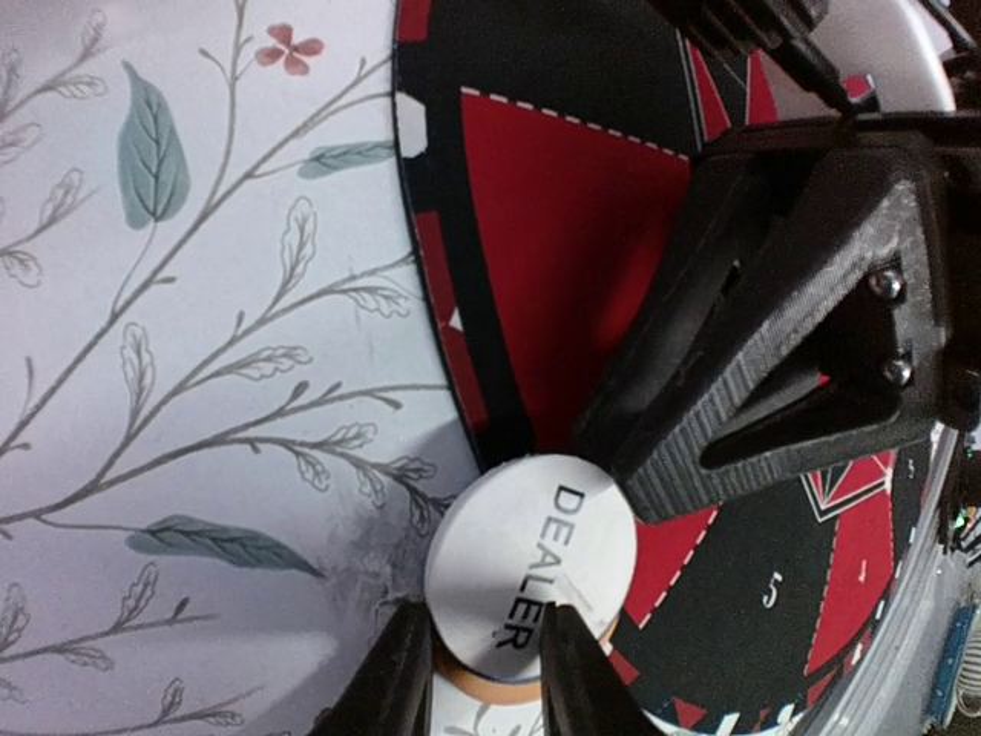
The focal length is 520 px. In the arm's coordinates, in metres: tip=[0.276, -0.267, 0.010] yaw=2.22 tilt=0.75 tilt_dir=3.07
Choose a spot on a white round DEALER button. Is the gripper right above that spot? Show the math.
White round DEALER button: at (540, 532)
Going straight down, the gripper lands at: (488, 625)
Offset right in the picture: about 0.007 m
Offset up in the picture: about 0.020 m
Picture right, in the arm's axes = (cos(yaw), sin(yaw)) = (cos(2.22), sin(2.22)) = (-0.605, 0.797)
Picture up, in the arm's axes = (-sin(yaw), cos(yaw)) = (-0.797, -0.605)
Move = offset right * picture right + offset up * picture up = 0.007 * (-0.605, 0.797) + 0.020 * (-0.797, -0.605) = (-0.020, -0.007) m
New position = tip + move = (0.276, -0.267) + (-0.020, -0.007) = (0.256, -0.274) m
Distance to move = sqrt((-0.020)^2 + (-0.007)^2) = 0.021 m
Lined up (within 0.02 m)? 0.021 >= 0.02, so no
